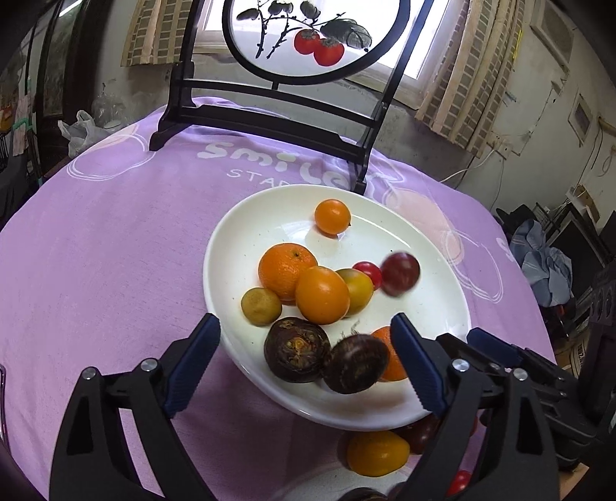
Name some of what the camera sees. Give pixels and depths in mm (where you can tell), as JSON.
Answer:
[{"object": "small olive-yellow fruit", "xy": [261, 306], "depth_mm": 152}, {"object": "white plate", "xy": [239, 247], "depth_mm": 203}, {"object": "purple cloth", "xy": [96, 251]}, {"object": "yellow-orange fruit", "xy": [377, 453]}, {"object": "dark brown fruit", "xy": [354, 362], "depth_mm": 116}, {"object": "smooth orange fruit", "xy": [322, 295], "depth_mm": 145}]

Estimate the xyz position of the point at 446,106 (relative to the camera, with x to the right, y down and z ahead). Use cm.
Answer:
(48.6, -50.5, 58.7)

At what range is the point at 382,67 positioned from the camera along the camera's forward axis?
0.720 metres

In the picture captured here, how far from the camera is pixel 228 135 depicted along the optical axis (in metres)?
0.370

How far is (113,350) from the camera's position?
11.8 cm

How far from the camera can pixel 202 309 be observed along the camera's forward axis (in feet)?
0.549

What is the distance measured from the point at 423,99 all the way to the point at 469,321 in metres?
0.956

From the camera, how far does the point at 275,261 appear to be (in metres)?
0.169

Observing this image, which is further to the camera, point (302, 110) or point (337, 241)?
point (302, 110)

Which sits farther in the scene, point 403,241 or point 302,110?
point 302,110

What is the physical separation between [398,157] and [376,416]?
3.551ft

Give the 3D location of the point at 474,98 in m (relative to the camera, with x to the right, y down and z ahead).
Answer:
(0.617, -0.563, 0.552)

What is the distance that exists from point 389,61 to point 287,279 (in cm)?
107.3

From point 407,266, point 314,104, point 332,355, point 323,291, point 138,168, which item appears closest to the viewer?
point 332,355

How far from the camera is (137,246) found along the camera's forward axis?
0.182m

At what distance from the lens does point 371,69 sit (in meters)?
0.725

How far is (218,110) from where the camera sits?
0.336 meters

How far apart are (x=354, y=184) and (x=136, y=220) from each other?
0.300m
